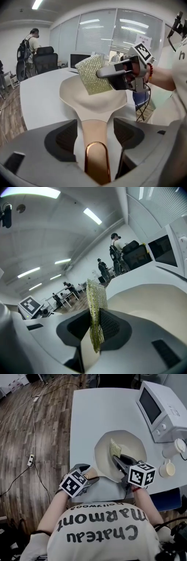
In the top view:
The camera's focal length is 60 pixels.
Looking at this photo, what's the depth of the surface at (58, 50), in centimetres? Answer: ~179.4 cm
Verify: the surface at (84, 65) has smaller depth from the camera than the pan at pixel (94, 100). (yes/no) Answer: Yes
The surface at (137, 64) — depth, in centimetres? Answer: ~12.0 cm
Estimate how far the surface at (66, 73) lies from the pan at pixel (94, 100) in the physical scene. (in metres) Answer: ~0.503 m
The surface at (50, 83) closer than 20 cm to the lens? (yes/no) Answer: No
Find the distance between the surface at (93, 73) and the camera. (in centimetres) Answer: ~16.4 cm
